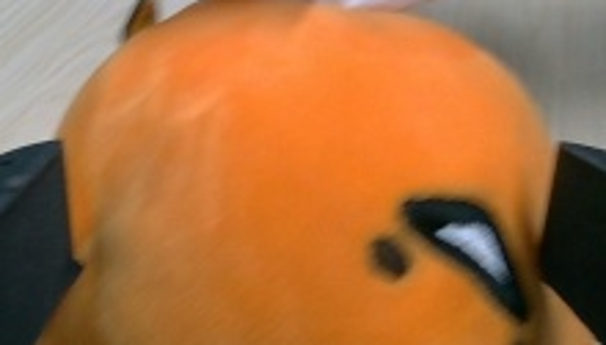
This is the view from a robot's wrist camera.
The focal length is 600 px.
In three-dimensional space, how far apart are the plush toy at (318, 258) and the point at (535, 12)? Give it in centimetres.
approximately 26.2 cm

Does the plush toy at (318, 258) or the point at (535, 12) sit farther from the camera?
the point at (535, 12)

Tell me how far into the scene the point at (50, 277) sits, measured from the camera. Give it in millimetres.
approximately 79 mm

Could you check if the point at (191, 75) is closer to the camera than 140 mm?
yep

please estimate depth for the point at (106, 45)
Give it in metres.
approximately 0.249 m

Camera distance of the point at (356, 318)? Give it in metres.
approximately 0.094 m

